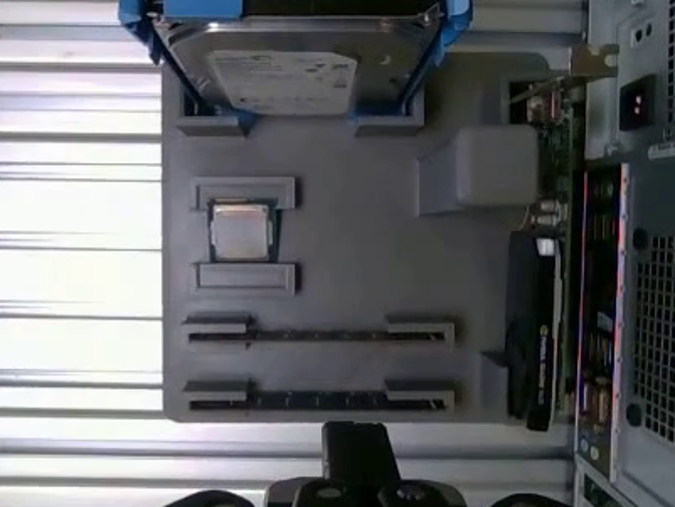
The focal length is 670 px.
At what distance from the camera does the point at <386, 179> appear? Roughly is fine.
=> That's 37 cm.
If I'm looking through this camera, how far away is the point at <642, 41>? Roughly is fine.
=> I'd say 34 cm.
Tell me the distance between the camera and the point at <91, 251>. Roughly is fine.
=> Maybe 37 cm.
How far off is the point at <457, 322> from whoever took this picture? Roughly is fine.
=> The depth is 37 cm.
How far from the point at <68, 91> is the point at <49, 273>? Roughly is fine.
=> Just about 10 cm.
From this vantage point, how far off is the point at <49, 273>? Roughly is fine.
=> Roughly 37 cm from the viewpoint.
